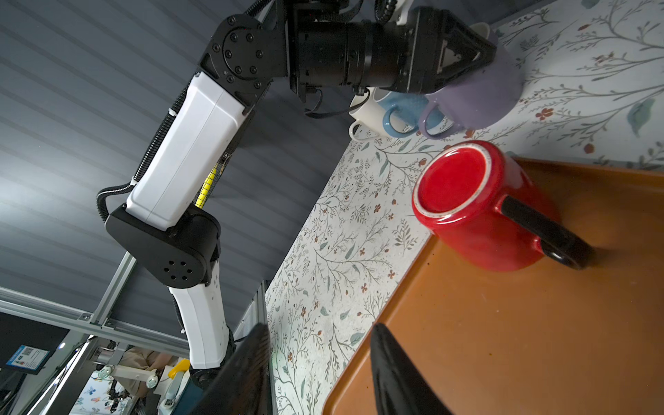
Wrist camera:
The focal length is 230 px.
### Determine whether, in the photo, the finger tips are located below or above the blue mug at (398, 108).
Below.

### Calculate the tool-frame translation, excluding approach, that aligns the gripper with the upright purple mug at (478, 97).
19 cm to the right / 7 cm up.

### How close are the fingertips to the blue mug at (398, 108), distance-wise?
35 cm.

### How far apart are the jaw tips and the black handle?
16 cm.

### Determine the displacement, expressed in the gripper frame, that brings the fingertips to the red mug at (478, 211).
12 cm to the right / 1 cm up / 9 cm forward.

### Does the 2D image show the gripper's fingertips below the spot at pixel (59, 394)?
Nope.

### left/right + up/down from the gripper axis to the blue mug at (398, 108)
13 cm to the right / 5 cm up.

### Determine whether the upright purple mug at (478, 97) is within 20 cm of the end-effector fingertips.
Nope.

